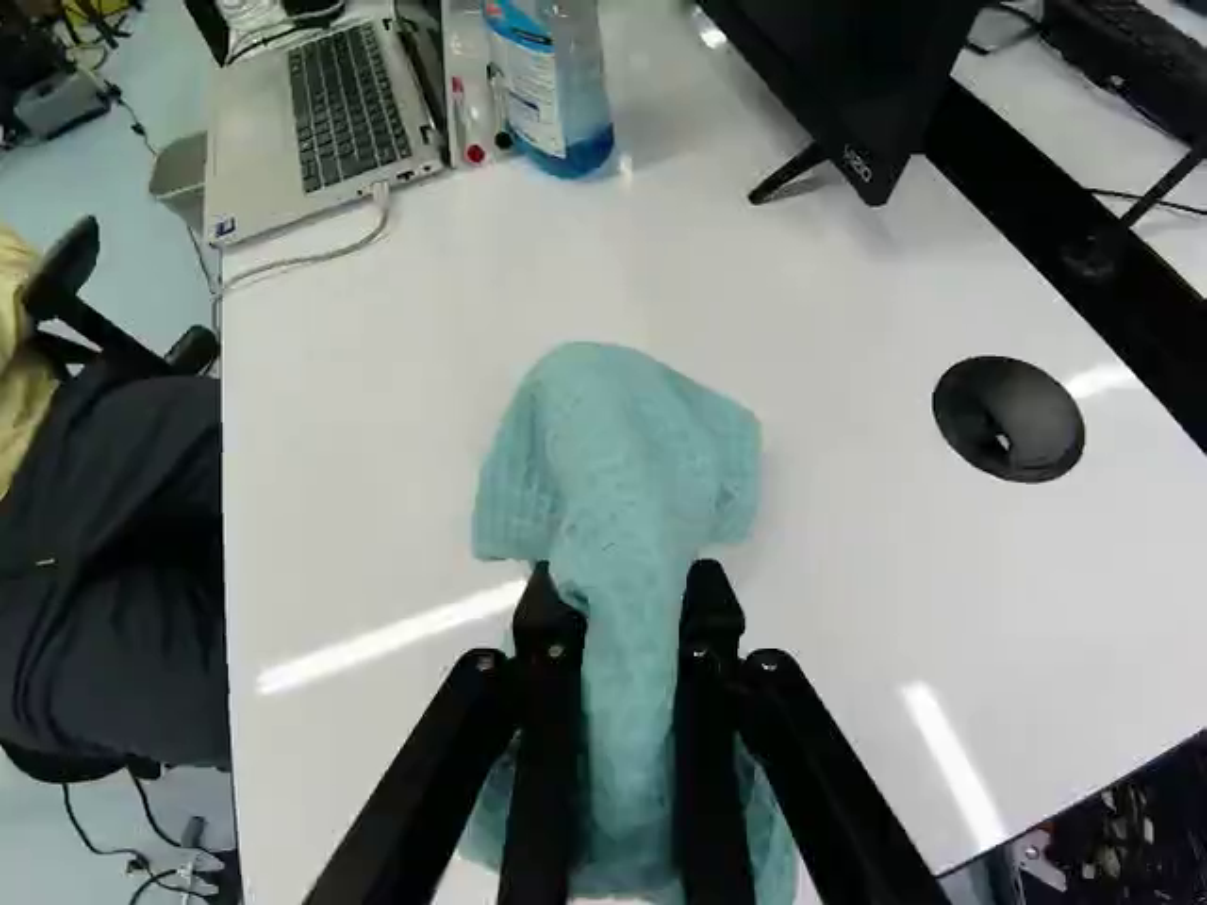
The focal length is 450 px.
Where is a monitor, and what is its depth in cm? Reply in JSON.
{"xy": [857, 66], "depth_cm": 27.5}
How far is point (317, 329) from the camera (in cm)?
35.4
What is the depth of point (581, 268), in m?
0.36
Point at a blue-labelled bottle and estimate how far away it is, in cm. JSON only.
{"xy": [547, 42], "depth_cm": 30.4}
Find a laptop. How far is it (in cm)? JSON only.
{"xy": [332, 114], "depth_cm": 44.3}
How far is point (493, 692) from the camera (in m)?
0.12
